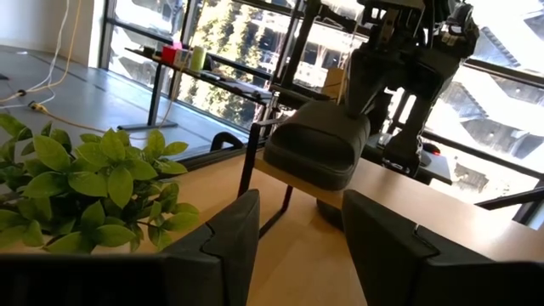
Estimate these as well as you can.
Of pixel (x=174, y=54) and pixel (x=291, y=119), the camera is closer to pixel (x=291, y=119).
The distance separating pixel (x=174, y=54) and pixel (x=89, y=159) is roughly 2841mm.
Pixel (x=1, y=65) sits 3410mm from the camera.
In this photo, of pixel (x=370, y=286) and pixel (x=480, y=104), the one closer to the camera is pixel (x=370, y=286).
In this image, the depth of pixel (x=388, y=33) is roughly 307mm.
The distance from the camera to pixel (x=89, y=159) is 180mm.
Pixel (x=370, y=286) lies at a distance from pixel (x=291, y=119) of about 240mm.
